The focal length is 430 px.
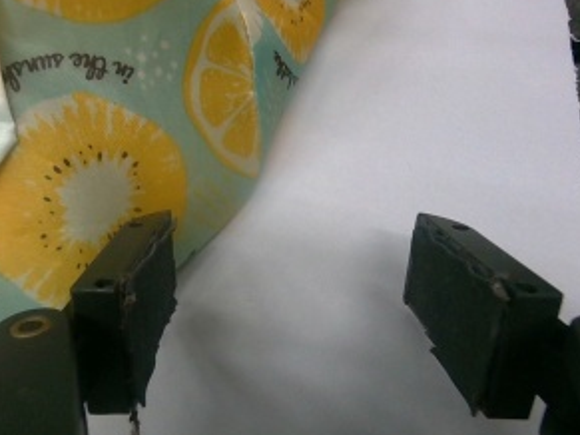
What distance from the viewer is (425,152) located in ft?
0.472

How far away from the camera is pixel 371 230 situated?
0.418 feet

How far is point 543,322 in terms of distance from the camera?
69mm

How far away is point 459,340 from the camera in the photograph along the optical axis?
0.260ft

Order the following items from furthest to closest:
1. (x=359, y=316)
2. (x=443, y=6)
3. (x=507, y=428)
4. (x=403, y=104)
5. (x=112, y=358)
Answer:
(x=443, y=6) > (x=403, y=104) > (x=359, y=316) > (x=507, y=428) > (x=112, y=358)

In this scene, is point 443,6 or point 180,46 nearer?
point 180,46

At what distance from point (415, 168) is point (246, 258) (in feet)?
0.200

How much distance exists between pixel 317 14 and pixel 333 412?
12.5cm

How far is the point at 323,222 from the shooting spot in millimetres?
128

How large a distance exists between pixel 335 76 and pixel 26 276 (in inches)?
4.84

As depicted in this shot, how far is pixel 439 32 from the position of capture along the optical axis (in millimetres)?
179

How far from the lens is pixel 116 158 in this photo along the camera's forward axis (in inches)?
3.77

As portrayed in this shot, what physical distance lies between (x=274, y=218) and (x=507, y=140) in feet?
0.265

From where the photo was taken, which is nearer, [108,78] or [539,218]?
[108,78]

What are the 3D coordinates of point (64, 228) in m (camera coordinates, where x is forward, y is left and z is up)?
(0.090, 0.049, -0.002)

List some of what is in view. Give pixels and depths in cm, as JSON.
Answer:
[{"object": "cloth", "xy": [74, 186], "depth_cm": 9.0}]

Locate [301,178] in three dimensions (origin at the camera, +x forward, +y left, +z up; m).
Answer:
(0.136, -0.003, 0.012)

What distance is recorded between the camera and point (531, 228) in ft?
0.422
